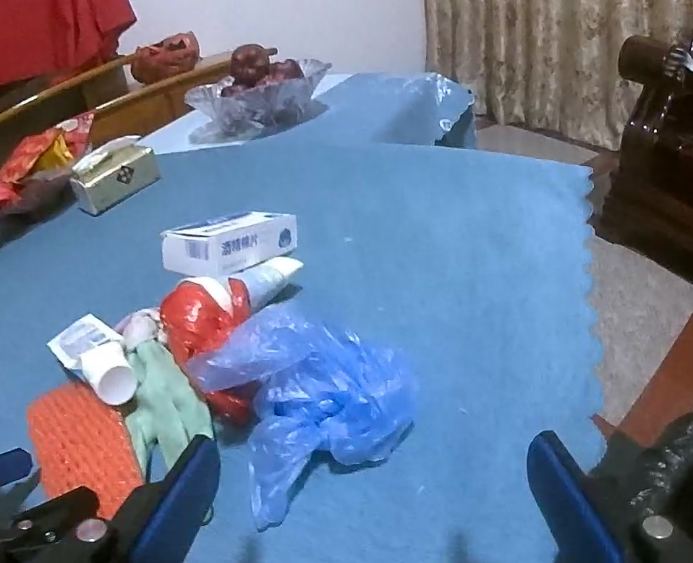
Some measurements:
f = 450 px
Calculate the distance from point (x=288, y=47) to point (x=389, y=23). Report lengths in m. About 0.655 metres
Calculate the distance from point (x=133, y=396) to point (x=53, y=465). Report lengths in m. About 0.067 metres
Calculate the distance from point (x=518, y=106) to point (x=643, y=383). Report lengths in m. About 1.781 metres
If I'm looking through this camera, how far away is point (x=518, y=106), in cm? About 209.8 centimetres
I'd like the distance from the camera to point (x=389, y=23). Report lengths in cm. About 217.1 centimetres
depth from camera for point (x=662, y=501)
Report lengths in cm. About 13.1 centimetres
